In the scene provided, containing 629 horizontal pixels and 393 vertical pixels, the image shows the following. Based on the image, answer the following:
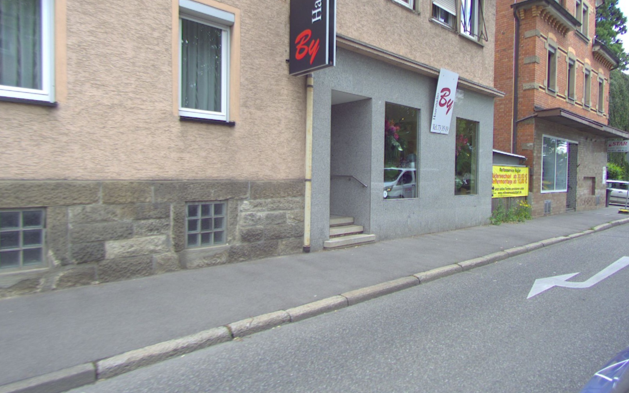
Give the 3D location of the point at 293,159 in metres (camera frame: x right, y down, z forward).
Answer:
(-0.38, -0.63, 6.77)

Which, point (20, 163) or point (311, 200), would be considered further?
point (311, 200)

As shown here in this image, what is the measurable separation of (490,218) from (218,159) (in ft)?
30.7

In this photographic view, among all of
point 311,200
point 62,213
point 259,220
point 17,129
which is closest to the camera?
point 17,129

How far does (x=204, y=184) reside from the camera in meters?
5.55

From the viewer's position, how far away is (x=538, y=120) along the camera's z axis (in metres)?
14.6

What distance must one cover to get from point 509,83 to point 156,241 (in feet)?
48.0

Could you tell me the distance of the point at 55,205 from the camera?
14.2ft

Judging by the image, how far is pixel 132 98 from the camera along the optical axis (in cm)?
488

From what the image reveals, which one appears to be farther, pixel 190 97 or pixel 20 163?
pixel 190 97

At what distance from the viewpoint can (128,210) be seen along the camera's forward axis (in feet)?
16.1

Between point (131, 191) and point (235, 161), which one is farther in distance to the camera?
point (235, 161)

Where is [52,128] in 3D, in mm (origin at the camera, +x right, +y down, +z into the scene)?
(-3023, -757, 4307)

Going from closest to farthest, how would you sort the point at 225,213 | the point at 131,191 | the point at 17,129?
the point at 17,129 < the point at 131,191 < the point at 225,213

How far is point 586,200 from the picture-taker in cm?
1921

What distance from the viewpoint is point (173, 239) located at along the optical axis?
5.33 m

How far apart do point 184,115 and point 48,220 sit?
2168mm

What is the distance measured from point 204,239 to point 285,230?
4.56 feet

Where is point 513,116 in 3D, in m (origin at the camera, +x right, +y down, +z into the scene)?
(7.56, -2.96, 15.11)

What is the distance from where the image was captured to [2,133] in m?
4.00

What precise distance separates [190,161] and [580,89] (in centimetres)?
1894

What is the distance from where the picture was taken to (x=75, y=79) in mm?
4416

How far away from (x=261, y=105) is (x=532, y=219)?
439 inches
